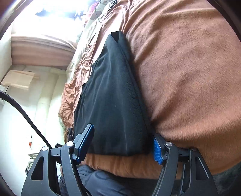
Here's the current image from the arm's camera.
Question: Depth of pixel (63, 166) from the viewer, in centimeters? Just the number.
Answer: 5.0

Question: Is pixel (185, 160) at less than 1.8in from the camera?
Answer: Nope.

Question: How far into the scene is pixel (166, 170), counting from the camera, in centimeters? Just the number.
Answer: 5.0

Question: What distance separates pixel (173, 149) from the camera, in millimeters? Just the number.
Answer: 71

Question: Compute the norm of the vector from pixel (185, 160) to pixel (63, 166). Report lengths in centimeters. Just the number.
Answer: 10.7

